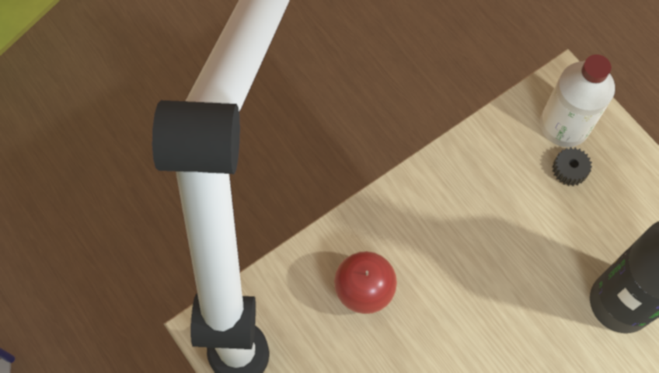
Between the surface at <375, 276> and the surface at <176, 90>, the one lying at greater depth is the surface at <176, 90>.
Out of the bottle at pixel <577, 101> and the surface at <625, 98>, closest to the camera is the bottle at pixel <577, 101>.
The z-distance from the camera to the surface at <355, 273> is 101.1 cm.
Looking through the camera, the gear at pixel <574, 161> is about 111.5 cm away.
